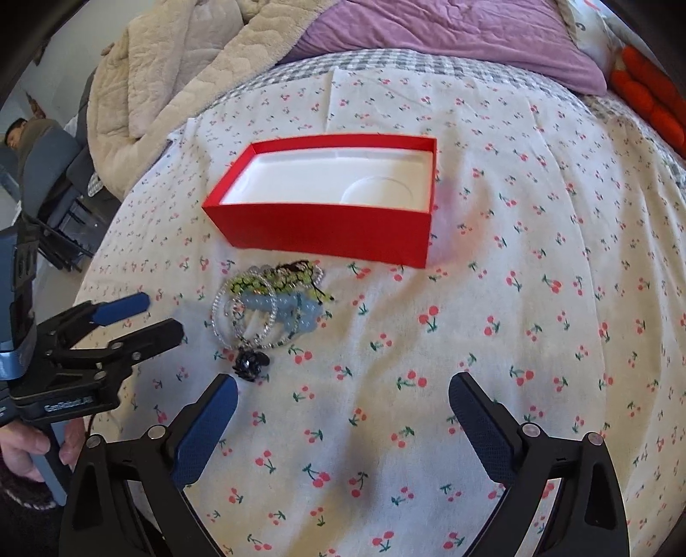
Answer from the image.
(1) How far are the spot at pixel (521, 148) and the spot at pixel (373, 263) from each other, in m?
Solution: 0.223
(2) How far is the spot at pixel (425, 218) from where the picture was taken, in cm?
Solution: 14.2
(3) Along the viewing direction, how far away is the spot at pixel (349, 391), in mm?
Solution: 162
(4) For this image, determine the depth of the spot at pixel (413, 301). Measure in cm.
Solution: 17.5
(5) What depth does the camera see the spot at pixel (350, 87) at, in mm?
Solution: 282
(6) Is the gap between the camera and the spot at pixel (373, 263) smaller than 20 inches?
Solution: Yes
